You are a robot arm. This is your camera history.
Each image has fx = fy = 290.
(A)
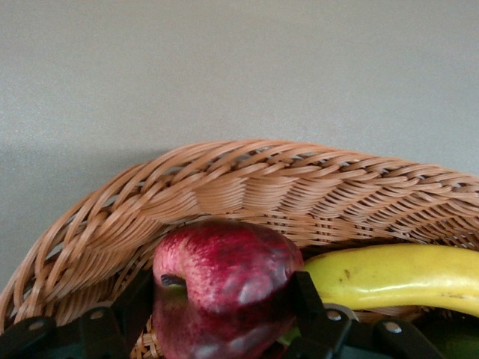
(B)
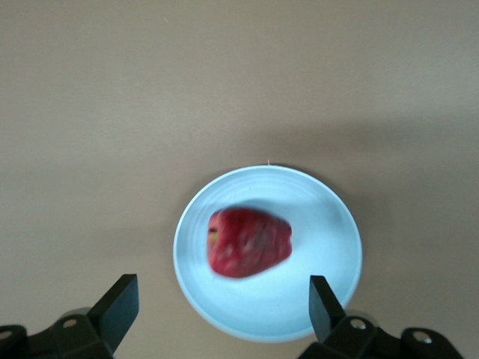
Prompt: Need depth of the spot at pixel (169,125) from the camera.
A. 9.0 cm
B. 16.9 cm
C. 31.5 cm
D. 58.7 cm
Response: C

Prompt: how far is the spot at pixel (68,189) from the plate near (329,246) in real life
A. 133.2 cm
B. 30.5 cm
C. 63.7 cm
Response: B

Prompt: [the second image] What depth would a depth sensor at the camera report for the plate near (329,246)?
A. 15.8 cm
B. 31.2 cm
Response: B

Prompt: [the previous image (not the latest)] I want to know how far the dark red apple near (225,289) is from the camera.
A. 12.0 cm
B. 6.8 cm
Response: A

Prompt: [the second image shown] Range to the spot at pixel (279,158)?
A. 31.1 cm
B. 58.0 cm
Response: A

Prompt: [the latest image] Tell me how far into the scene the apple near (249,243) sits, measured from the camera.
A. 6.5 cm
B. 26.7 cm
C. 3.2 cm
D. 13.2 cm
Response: B

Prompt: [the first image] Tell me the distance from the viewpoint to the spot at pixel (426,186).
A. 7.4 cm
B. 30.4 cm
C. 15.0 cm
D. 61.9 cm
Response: C

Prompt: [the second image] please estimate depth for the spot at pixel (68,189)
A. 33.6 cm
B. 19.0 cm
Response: A

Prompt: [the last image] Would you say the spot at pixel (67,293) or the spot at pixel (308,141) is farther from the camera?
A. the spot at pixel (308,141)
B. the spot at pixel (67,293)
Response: B

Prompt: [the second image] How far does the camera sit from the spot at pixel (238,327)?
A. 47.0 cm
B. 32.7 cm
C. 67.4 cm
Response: B

